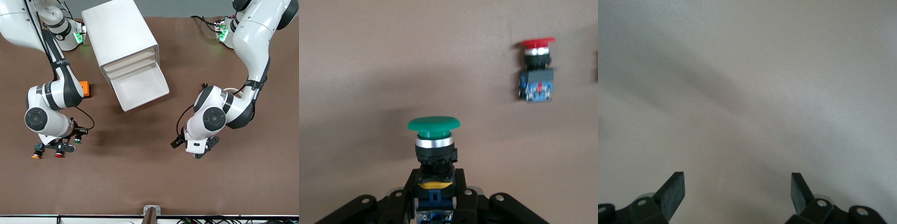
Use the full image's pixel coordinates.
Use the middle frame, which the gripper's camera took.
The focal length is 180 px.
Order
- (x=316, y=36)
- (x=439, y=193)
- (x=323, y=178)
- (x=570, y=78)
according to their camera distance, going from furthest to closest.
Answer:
1. (x=323, y=178)
2. (x=570, y=78)
3. (x=316, y=36)
4. (x=439, y=193)

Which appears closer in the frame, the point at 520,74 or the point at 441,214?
the point at 441,214

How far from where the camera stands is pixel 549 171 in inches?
11.62

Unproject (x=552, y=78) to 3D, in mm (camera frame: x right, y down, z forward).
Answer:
(128, -43, 224)

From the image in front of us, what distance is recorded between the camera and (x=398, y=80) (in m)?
0.25

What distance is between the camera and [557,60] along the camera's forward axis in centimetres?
24.7

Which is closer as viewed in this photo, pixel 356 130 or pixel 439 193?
pixel 439 193

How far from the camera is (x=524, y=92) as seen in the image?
23.6 centimetres

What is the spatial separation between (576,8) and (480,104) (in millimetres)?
173

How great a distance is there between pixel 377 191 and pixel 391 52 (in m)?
0.23

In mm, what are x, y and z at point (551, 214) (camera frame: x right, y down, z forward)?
(182, 183, 319)

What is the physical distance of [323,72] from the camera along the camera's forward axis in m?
0.25

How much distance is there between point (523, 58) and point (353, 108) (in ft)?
0.82

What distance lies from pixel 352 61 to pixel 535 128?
280 millimetres

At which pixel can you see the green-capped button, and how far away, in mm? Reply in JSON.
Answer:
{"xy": [434, 135], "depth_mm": 134}

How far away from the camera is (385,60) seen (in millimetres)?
243

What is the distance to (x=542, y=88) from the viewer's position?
0.749ft

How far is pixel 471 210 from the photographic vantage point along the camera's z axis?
9.3cm
